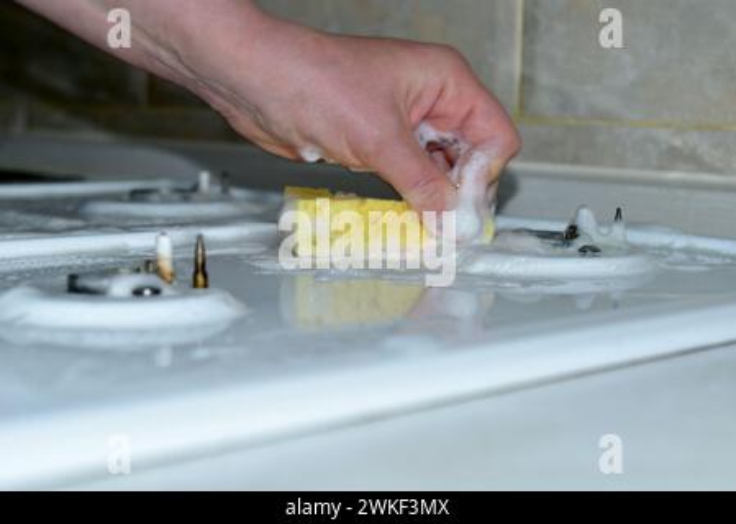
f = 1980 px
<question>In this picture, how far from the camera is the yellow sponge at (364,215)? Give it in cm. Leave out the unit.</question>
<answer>90.2</answer>
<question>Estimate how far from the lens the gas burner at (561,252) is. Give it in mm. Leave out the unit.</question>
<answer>879</answer>
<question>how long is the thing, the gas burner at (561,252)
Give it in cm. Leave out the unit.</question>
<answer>8.3</answer>
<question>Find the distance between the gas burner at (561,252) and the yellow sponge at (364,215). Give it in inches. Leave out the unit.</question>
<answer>3.6</answer>
